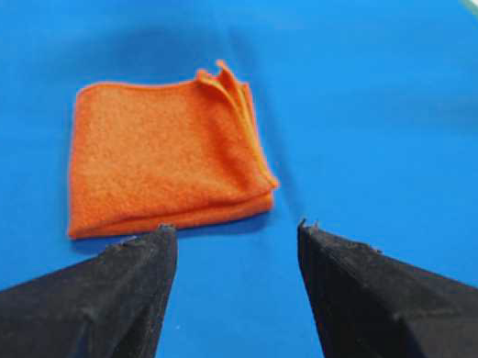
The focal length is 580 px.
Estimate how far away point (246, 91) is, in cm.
45.7
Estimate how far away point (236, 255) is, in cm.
37.2
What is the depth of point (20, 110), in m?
0.48
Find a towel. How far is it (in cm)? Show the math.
Pixel: (171, 153)
Opposite edges: (69, 169), (257, 135)
Apparent size = √((257 - 69)² + (169 - 135)²) = 191 px
Actual size ≈ 13.5 cm
Depth = focal length × actual size / apparent size = 580 × 13.5 / 191 = 41.0 cm
